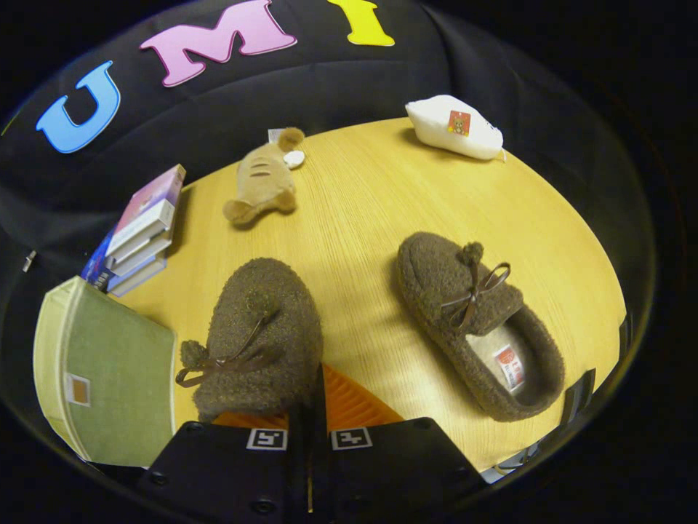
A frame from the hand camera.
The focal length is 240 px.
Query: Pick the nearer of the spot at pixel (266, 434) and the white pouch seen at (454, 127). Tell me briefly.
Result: The spot at pixel (266, 434) is nearer the lens.
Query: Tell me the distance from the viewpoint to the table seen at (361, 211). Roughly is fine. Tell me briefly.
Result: Roughly 34 cm.
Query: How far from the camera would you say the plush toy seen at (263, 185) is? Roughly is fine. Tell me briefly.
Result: About 33 cm from the camera.
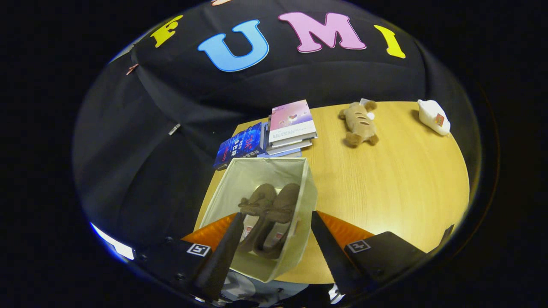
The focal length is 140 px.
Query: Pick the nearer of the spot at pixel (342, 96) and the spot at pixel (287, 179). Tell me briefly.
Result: The spot at pixel (287, 179) is nearer the lens.
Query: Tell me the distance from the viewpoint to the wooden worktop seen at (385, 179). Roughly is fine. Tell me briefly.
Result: Roughly 31 cm.
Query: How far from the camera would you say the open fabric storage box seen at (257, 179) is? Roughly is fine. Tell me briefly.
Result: About 39 cm from the camera.
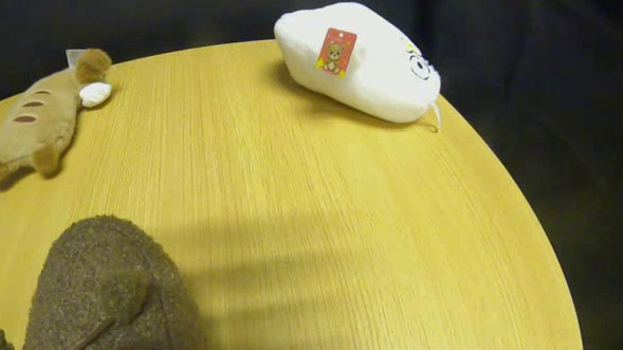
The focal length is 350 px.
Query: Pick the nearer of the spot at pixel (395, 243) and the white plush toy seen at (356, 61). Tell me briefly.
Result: The spot at pixel (395, 243) is nearer the lens.
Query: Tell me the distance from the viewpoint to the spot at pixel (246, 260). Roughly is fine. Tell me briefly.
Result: Roughly 24 cm.
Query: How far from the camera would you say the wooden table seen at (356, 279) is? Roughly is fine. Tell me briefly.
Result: About 23 cm from the camera.
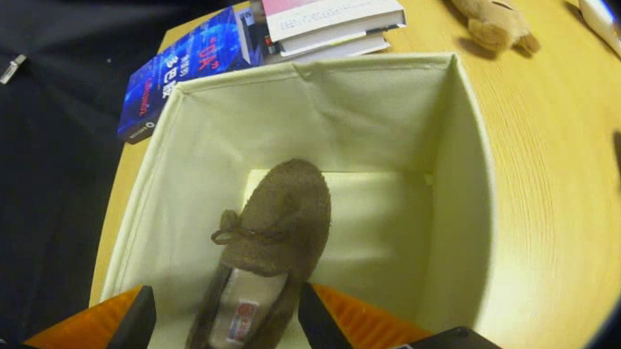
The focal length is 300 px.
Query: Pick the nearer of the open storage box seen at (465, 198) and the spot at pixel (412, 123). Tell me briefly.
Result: The open storage box seen at (465, 198) is nearer the lens.
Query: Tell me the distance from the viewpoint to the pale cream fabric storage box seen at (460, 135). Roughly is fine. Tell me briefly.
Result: Roughly 16 cm.
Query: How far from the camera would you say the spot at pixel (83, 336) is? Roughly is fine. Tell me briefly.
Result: About 7 cm from the camera.
